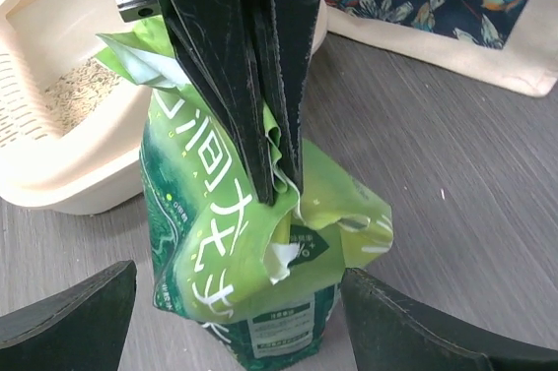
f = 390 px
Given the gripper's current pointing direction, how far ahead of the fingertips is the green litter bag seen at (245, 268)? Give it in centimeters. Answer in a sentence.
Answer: Depth-wise, along the approach, the green litter bag lies in front of the fingers by 0.6 cm.
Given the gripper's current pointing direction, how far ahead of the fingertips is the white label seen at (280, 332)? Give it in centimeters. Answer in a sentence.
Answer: Depth-wise, along the approach, the white label seen at (280, 332) lies in front of the fingers by 2.6 cm.
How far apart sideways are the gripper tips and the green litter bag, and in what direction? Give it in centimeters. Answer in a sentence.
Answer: The horizontal offset in the image from the tool tip to the green litter bag is 0.4 cm to the right.
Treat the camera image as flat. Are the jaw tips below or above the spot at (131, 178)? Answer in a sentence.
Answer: The jaw tips appear below the spot at (131, 178) in the camera image.
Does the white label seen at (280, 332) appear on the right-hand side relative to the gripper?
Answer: yep
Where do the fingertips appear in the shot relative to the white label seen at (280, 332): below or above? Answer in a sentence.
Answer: The fingertips appear above the white label seen at (280, 332) in the shot.
